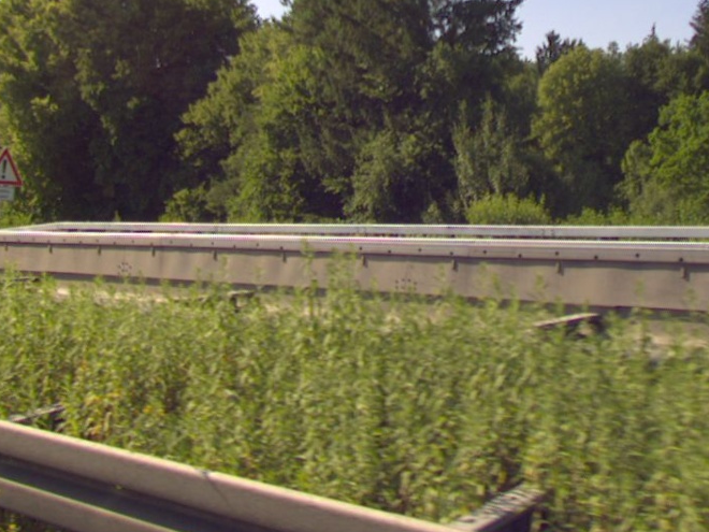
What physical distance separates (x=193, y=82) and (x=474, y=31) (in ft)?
80.7

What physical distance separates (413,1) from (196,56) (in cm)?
2786

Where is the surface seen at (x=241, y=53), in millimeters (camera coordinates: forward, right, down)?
(65276, -6977, -12717)

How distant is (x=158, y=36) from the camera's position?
6363 centimetres

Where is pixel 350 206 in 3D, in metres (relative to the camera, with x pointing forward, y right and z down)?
(42.86, -0.17, -2.32)

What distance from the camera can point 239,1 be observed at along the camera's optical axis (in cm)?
7154

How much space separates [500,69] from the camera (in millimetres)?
36837

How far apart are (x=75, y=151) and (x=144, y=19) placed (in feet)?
36.6

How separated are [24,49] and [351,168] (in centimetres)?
3307

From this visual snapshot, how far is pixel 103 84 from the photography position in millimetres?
61251

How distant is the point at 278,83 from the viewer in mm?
44780

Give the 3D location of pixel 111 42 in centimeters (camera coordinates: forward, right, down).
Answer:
(6280, -1446, -1290)

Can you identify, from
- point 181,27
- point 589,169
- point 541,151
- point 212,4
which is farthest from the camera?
point 212,4

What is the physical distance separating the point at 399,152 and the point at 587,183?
7483 millimetres

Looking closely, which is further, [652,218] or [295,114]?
[295,114]

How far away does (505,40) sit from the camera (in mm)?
39384

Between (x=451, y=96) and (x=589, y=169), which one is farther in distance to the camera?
(x=451, y=96)

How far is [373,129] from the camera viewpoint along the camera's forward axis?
4136cm

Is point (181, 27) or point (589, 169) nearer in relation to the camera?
point (589, 169)

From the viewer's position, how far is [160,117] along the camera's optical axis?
2383 inches

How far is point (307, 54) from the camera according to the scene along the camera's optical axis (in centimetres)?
4758

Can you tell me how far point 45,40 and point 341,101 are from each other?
3191 centimetres

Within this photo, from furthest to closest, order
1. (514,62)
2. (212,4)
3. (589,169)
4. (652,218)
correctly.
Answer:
(212,4) → (514,62) → (589,169) → (652,218)
